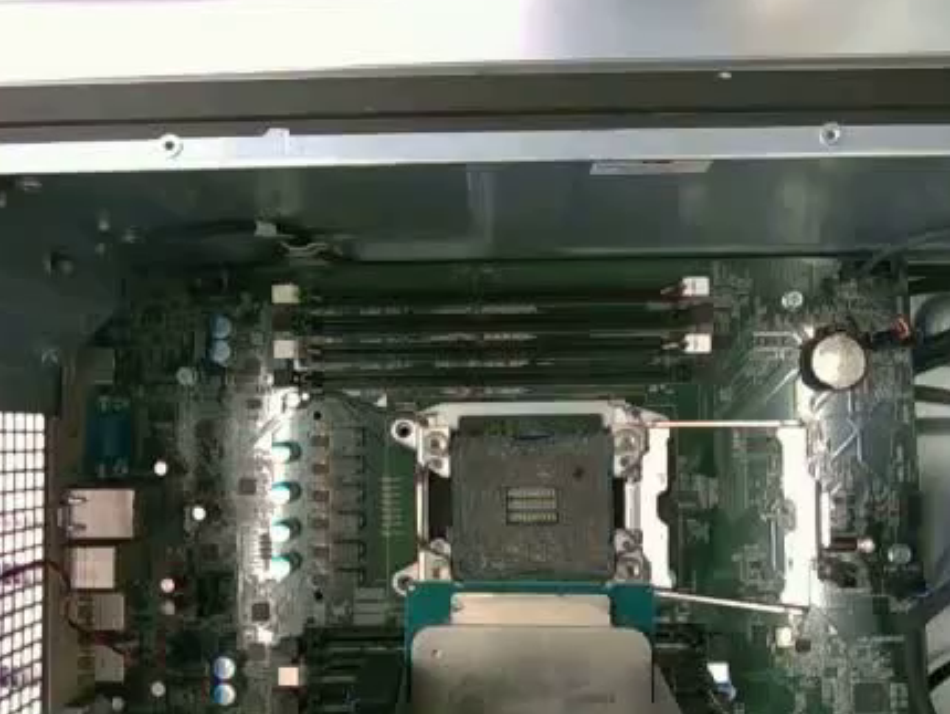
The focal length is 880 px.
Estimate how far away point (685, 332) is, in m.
0.32
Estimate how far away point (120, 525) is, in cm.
29.7
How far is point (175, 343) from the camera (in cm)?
33.1
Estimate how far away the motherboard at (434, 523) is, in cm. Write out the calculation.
Real span ≈ 28.1 cm
Opposite edges: (135, 523), (915, 523)
Span in pixels = 915 - 135 = 780 px
Distance = focal length · real span / span in pixels = 880 · 28.1 / 780 = 31.7 cm
